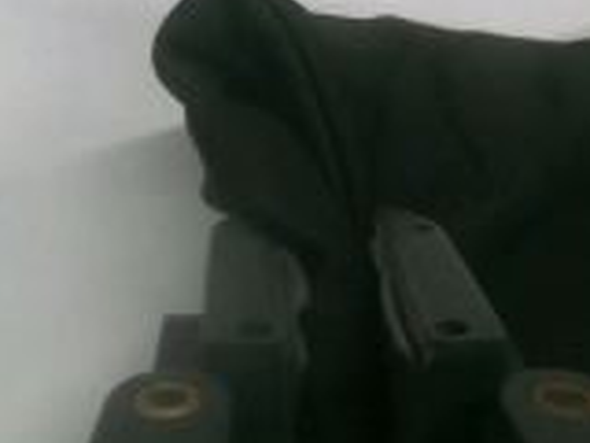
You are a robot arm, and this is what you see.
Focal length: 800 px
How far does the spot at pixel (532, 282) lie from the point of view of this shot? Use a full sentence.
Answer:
The spot at pixel (532, 282) sits 14.0 cm from the camera.
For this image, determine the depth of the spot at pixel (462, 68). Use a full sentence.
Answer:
The picture puts the spot at pixel (462, 68) at a depth of 15.3 cm.
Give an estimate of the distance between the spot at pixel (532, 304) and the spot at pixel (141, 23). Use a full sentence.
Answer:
The distance separating the spot at pixel (532, 304) and the spot at pixel (141, 23) is roughly 8.4 cm.
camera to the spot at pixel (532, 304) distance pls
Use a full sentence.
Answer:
The spot at pixel (532, 304) appears at a camera distance of 13.8 cm.
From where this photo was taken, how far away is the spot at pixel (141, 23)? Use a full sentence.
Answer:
The camera is separated from the spot at pixel (141, 23) by 14.2 cm.
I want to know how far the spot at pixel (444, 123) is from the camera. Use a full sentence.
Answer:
Relative to the camera, the spot at pixel (444, 123) sits at a depth of 14.4 cm.
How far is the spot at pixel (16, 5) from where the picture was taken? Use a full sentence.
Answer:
The camera depth at the spot at pixel (16, 5) is 13.4 cm.
